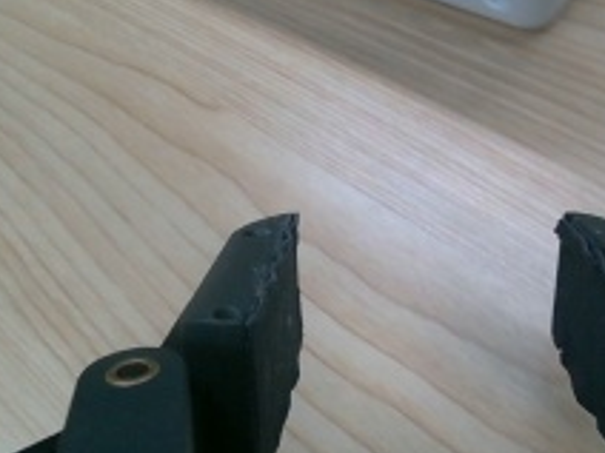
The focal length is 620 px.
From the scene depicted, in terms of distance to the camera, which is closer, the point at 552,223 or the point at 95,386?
the point at 95,386

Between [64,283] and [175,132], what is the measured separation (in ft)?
0.18

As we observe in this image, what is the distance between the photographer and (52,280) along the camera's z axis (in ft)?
0.63

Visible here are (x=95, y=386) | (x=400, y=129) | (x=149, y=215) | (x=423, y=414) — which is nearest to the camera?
(x=95, y=386)

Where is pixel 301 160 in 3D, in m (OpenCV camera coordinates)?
(0.000, -0.019, 0.176)

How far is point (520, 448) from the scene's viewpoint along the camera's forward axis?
125 millimetres

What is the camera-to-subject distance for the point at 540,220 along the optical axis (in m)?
0.14

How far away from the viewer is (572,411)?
4.87 inches

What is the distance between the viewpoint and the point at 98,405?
0.07 m

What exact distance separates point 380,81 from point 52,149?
0.369 ft

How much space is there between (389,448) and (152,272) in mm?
83

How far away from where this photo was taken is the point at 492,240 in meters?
0.14

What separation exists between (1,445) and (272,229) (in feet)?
0.40

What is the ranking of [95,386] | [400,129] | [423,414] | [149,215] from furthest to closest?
[149,215], [400,129], [423,414], [95,386]

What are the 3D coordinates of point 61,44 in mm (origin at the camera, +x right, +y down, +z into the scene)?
(-87, -67, 239)

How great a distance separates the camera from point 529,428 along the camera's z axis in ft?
0.41

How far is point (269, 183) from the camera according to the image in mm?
177

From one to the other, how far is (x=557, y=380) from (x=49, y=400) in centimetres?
13.1

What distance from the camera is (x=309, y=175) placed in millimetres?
173

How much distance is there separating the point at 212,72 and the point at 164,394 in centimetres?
15.4

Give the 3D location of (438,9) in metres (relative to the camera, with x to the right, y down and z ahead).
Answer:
(0.041, -0.065, 0.181)

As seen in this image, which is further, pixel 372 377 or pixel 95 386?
pixel 372 377

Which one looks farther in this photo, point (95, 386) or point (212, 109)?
point (212, 109)
